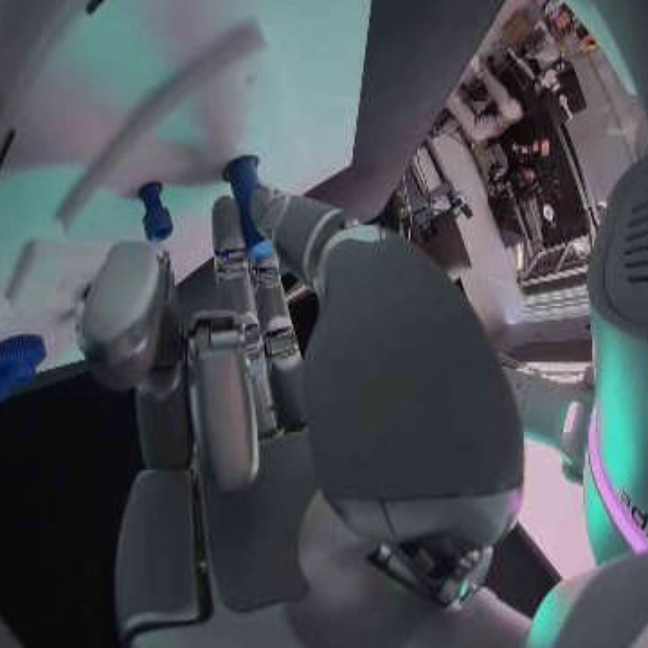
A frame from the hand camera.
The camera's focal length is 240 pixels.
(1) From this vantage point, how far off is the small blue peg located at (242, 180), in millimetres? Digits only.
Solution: 118
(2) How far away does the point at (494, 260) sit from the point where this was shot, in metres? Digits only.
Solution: 2.492
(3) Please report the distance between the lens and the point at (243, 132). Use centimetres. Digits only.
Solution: 10.1
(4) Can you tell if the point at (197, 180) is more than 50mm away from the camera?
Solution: Yes
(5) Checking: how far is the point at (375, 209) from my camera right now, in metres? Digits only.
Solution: 0.501
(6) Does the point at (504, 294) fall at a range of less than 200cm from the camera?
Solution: No
